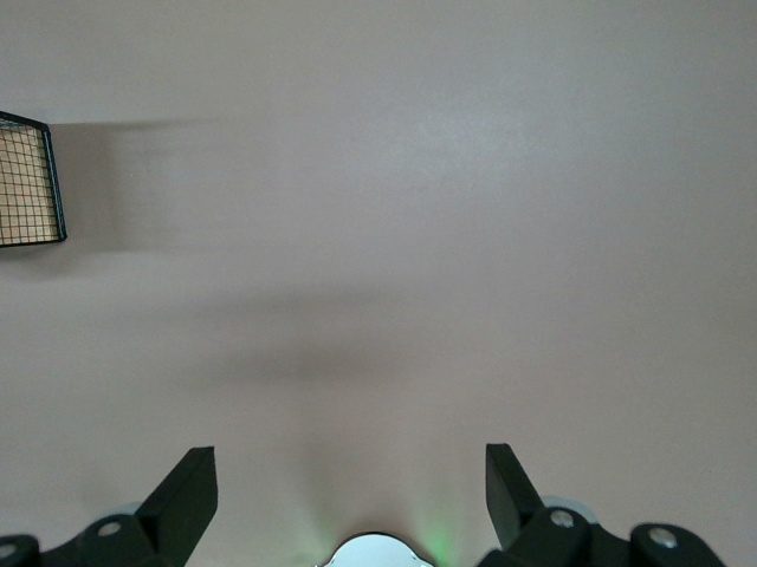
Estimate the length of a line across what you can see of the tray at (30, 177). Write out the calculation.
Actual span ≈ 16.1 cm
Opposite edges: (33, 121), (33, 243)
Span in the image = 243 - 121 = 122 px
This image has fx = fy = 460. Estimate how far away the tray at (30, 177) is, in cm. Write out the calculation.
Distance from the camera = focal length × actual span / span in the image = 460 × 16.1 / 122 = 60.7 cm
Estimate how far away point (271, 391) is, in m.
0.673
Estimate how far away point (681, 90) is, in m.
0.587
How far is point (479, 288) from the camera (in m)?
0.639
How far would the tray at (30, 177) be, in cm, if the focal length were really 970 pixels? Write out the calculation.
Distance from the camera = focal length × actual span / span in the image = 970 × 16.1 / 122 = 128.0 cm
